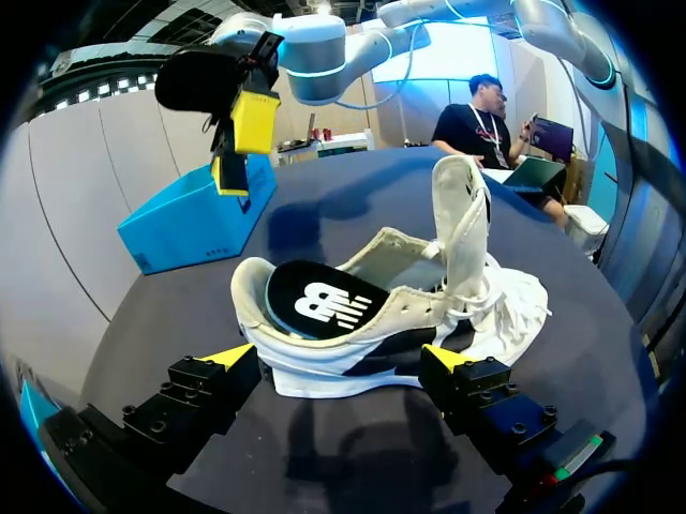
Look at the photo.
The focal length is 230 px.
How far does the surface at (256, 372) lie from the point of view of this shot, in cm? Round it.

10 cm

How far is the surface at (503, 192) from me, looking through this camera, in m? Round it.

0.44 m

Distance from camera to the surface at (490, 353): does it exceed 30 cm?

No

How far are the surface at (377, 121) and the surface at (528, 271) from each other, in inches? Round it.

84 in

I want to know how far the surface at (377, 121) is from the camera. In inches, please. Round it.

73 in

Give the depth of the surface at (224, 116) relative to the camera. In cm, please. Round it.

15 cm

